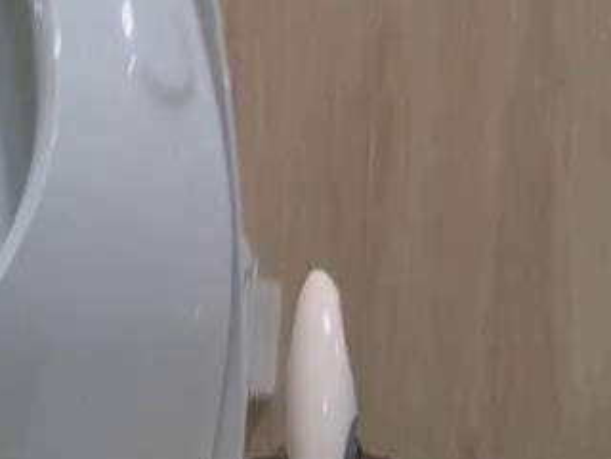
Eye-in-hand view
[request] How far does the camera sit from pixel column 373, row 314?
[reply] around 586 millimetres
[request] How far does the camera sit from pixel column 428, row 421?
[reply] around 539 millimetres
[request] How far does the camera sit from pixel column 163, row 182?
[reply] around 259 millimetres
